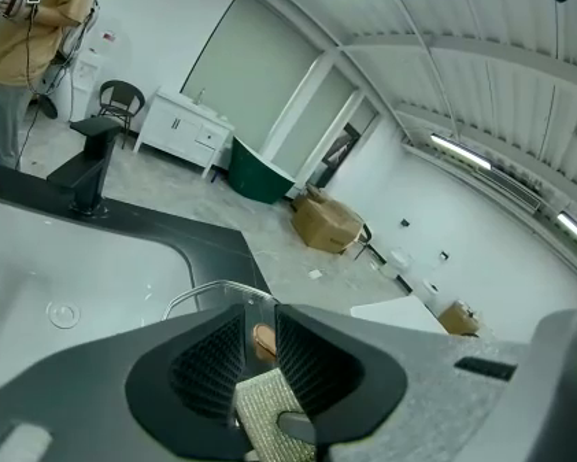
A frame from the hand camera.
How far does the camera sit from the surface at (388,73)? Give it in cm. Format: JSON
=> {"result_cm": 266.9}
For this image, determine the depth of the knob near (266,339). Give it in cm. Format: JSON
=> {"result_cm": 27.9}
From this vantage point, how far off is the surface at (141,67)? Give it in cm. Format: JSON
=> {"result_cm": 170.1}
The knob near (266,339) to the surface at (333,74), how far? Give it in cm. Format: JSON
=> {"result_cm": 397.7}
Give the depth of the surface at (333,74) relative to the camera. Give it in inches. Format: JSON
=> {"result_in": 116.3}
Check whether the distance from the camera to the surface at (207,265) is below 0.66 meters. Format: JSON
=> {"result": true}
